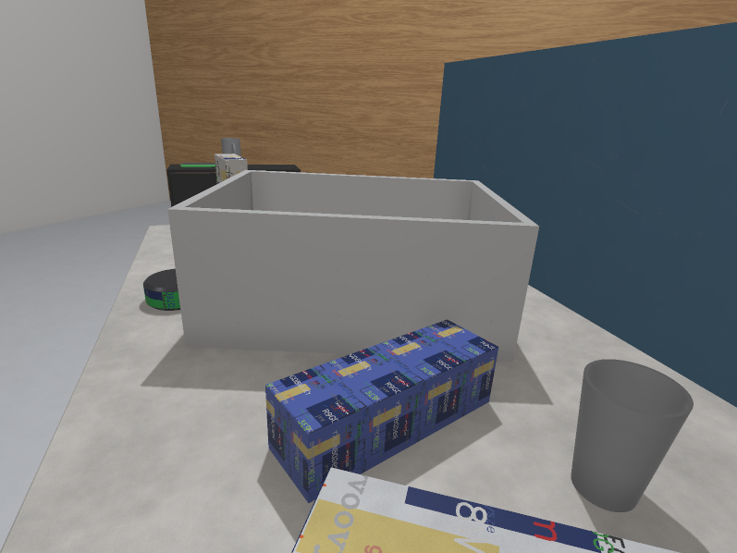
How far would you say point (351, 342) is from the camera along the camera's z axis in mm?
524

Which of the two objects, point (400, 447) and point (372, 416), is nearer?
point (372, 416)

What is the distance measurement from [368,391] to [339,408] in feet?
0.10

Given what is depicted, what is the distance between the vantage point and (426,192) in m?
0.74

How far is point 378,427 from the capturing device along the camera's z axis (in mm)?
353

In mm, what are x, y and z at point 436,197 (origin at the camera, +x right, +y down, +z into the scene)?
(115, -135, 745)

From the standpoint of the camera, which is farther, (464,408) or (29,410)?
(29,410)

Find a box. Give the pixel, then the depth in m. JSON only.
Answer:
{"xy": [375, 401], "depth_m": 0.341}

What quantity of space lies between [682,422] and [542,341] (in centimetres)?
28.3

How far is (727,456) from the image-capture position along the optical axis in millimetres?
396

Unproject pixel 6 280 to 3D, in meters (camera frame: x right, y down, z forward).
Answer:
(-1.874, 0.022, 2.249)

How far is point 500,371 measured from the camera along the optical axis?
510 millimetres

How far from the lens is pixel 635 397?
0.35 m

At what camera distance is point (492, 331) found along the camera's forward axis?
1.692 feet

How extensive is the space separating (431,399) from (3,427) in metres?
1.48

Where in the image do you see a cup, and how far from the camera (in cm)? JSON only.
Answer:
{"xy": [622, 432], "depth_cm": 30.4}

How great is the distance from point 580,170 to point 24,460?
1.51 m

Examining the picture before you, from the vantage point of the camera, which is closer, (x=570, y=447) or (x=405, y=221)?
(x=570, y=447)

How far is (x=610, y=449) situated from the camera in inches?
12.39
